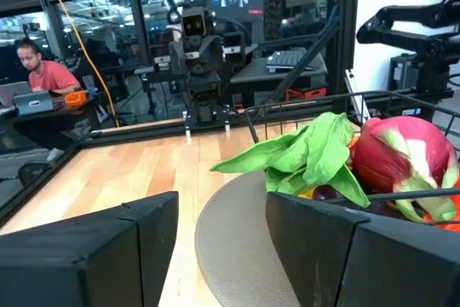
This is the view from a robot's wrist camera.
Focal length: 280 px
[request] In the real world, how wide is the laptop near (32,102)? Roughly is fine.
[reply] 14 centimetres, roughly.
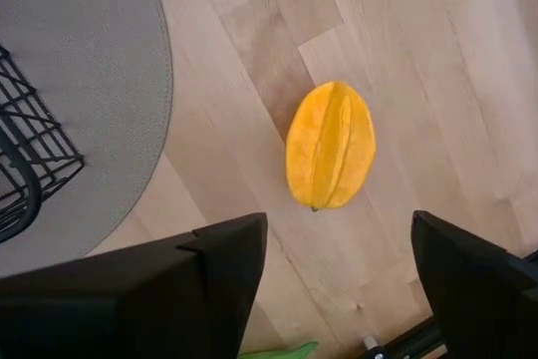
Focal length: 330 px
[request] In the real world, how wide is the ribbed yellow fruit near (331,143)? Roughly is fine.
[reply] 7 centimetres, roughly.
